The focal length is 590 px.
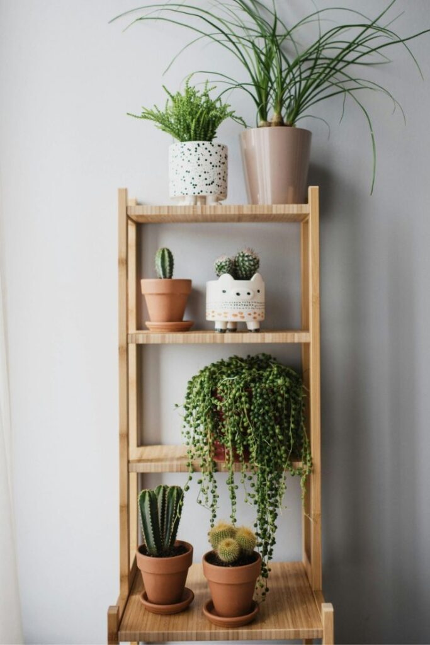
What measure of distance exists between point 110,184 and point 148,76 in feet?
1.10

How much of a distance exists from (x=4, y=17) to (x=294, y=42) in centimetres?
85

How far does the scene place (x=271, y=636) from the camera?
54.8 inches

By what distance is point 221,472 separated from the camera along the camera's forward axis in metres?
1.73

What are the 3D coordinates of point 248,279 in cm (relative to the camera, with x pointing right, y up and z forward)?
(9, 11, 156)

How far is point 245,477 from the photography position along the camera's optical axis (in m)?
1.67

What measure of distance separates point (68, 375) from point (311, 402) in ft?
2.40

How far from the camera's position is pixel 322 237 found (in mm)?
1741

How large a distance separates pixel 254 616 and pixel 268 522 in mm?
224

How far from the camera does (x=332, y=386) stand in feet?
5.75

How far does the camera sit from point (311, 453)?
1.51 metres

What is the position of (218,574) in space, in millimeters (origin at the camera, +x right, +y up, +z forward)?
(8, -612, 1422)

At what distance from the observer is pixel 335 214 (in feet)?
5.71

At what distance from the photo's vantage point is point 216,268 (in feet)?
5.19

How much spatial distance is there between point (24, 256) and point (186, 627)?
1111 millimetres

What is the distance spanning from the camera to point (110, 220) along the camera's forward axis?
174 cm

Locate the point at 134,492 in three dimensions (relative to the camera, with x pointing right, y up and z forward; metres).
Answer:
(-0.24, -0.50, 1.71)

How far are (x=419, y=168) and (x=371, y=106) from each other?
9.2 inches
